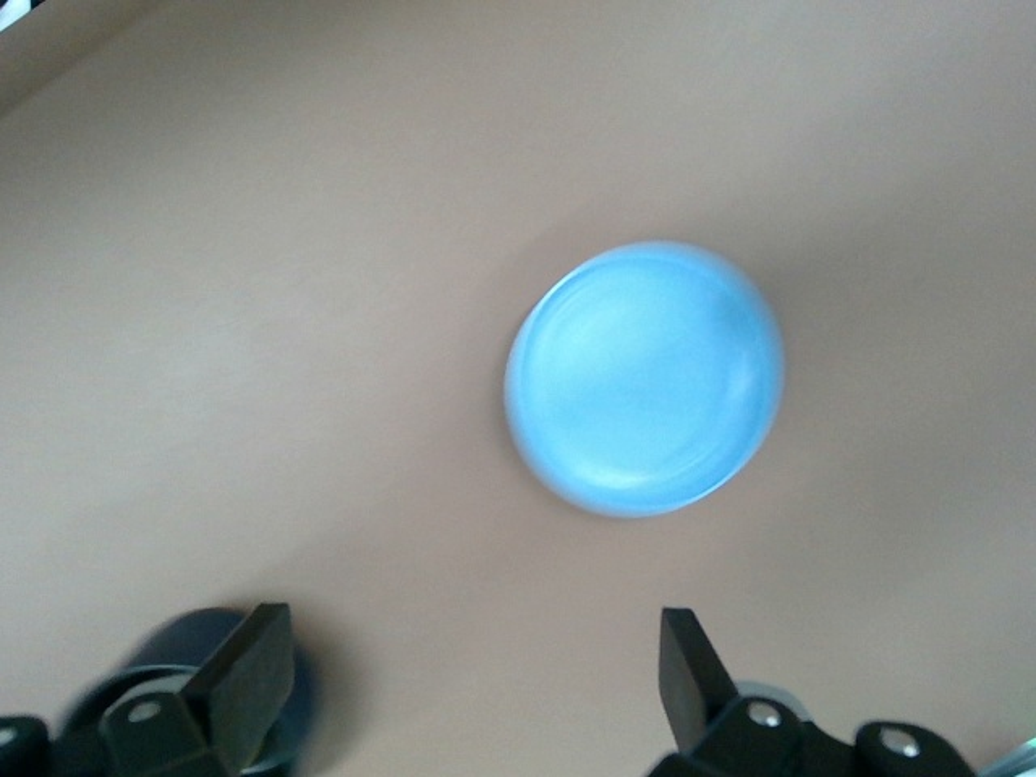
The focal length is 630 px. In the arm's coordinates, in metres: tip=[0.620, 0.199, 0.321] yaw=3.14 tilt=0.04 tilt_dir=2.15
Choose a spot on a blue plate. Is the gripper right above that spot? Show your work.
Blue plate: pixel (645, 365)
Going straight down, the gripper lands at: (494, 406)
Offset right in the picture ≈ 0.114 m
Offset up in the picture ≈ 0.030 m
Picture right, in the arm's axes = (cos(yaw), sin(yaw)) = (cos(3.14), sin(3.14)) = (-1.000, 0.002)
Picture up, in the arm's axes = (-sin(yaw), cos(yaw)) = (-0.002, -1.000)
Move = offset right × picture right + offset up × picture up = 0.114 × (-1.000, 0.002) + 0.030 × (-0.002, -1.000) = (-0.114, -0.030) m
New position = tip + move = (0.620, 0.199) + (-0.114, -0.030) = (0.506, 0.169) m
Length of the move = √((-0.114)² + (-0.030)²) = 0.118 m
Lined up (within 0.02 m)? 0.118 ≥ 0.02, so no
